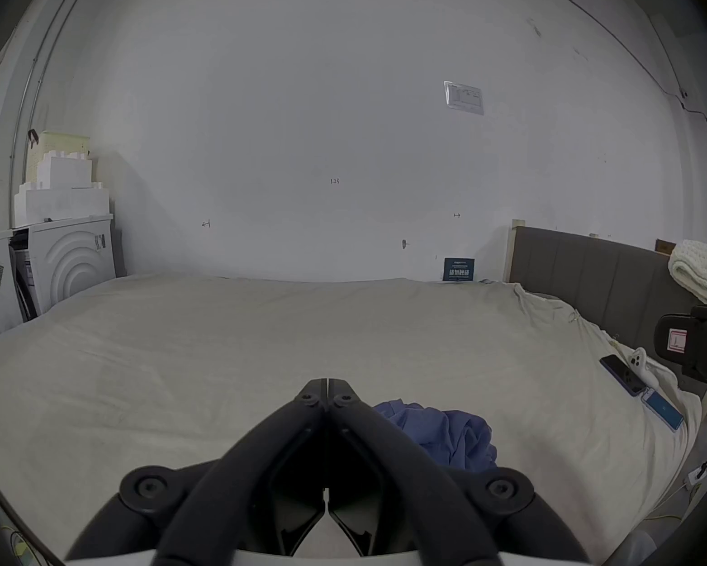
Depth reading at the spot at (384, 279)? In cm, please. Leave out the unit.
119.7

How far is the spot at (375, 151) from me, looking through this camera? In cm, please. Leave out the unit.
107.8

ok so the spot at (141, 340) and the spot at (223, 387), which one is further away from the camera in this shot
spot at (141, 340)

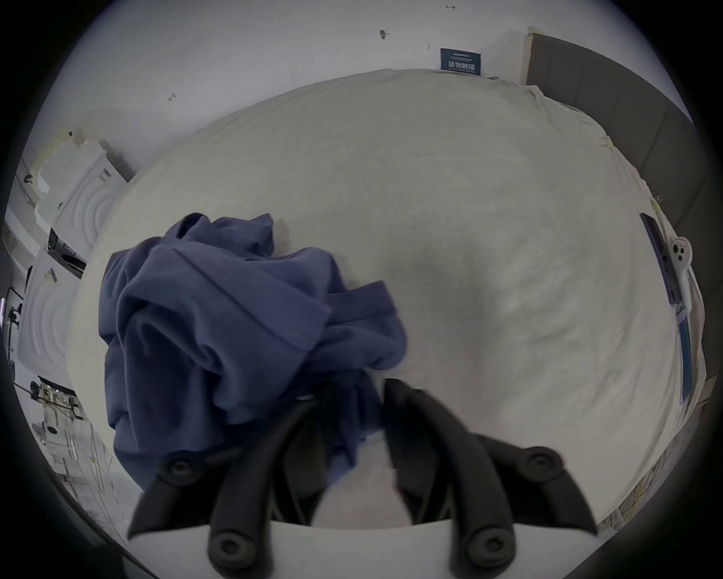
Depth reading at the spot at (291, 218)? In cm, please. Leave out the unit.
19.1

How far is the spot at (228, 327) from me, looking through this camera? In cm, please. Leave out the unit.
7.2

ok so the spot at (257, 195) and the spot at (469, 208), which one is further away from the camera in this shot
spot at (257, 195)

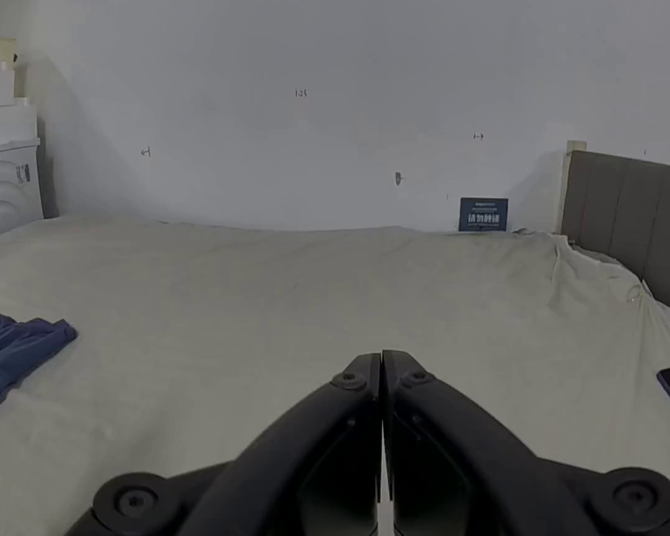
Depth reading at the spot at (160, 82)? In cm, please. Leave out the unit.
111.5

How far is the spot at (411, 118) from me, looking through this camera? In cm, please. Leave out the unit.
105.4

ok so the spot at (403, 228) and the spot at (347, 56), which one is further away from the camera in this shot
spot at (403, 228)

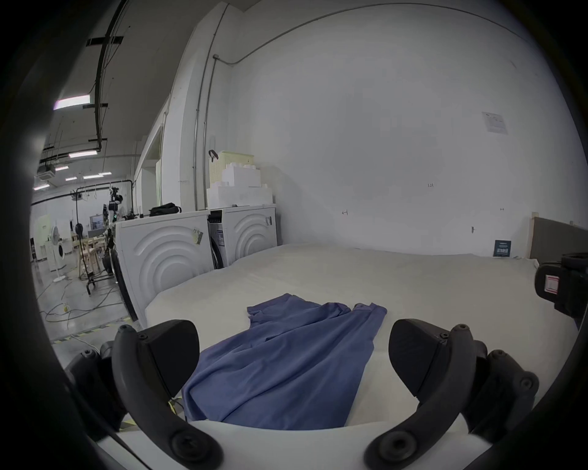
Depth reading at the spot at (326, 187)? In cm, please. Leave out the unit.
133.6

How far is the spot at (405, 263) from me, looking through this camera? In cm, please. Leave out the unit.
80.2

ok so the spot at (343, 307) and the spot at (260, 93), which one is further away from the camera in this shot
spot at (260, 93)

